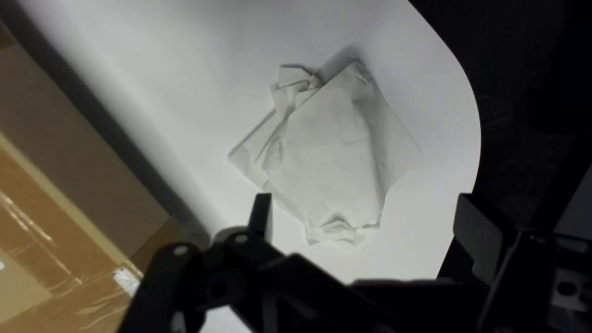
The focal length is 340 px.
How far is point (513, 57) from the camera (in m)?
1.12
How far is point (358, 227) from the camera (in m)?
0.32
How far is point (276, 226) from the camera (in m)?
0.31
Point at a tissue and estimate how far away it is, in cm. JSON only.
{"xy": [328, 148], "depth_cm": 28.0}
